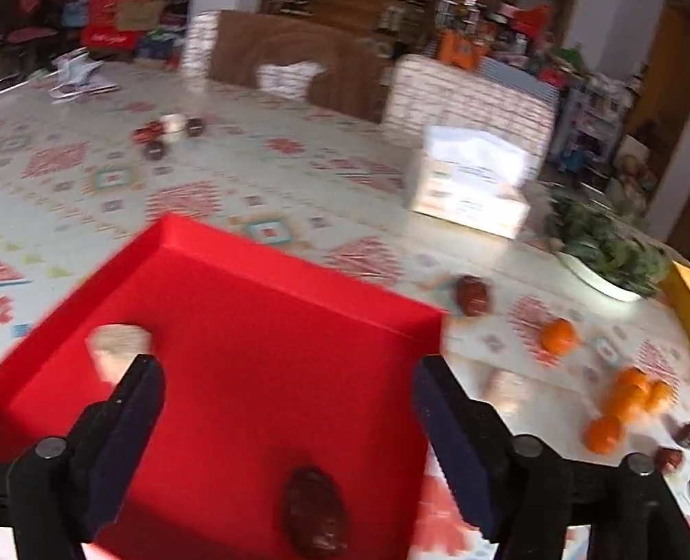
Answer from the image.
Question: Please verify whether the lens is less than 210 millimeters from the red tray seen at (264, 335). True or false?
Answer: false

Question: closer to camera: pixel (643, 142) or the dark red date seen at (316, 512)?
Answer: The dark red date seen at (316, 512) is closer.

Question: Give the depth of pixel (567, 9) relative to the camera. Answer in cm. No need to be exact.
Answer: About 355 centimeters from the camera.

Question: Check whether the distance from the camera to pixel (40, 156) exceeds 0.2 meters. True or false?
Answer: true

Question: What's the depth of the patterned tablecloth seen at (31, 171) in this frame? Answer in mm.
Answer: Estimated at 362 millimeters.

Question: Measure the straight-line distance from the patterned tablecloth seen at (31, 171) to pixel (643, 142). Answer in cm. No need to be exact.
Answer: I get 428 centimeters.

